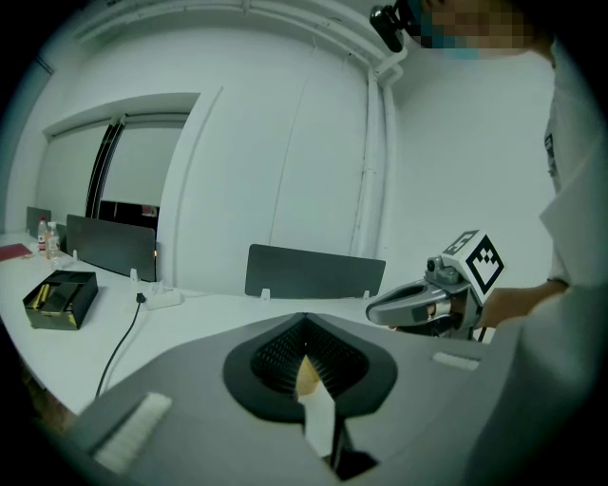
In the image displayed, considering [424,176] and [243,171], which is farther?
[424,176]

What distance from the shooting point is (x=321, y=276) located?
2.307 feet

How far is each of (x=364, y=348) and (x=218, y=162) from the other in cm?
82.9

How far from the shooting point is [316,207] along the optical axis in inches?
31.30

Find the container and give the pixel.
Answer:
(305, 377)

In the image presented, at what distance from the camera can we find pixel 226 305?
1.674 ft

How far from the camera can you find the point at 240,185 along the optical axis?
645 mm

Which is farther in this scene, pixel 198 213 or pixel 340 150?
pixel 340 150

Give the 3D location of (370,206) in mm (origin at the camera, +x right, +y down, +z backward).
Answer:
(395, -214, -803)

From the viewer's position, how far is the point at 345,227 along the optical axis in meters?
0.87

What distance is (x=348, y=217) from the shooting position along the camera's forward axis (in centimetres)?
87.5

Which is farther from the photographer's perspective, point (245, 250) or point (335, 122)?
point (335, 122)

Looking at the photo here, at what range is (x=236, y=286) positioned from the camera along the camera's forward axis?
26.86 inches

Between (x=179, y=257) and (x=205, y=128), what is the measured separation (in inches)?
26.66

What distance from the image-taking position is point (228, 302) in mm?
533

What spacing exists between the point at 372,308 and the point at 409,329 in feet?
0.26

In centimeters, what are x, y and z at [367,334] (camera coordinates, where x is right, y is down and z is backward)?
(3.3, 4.9, -6.4)

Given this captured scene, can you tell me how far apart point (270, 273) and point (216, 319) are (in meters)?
0.28
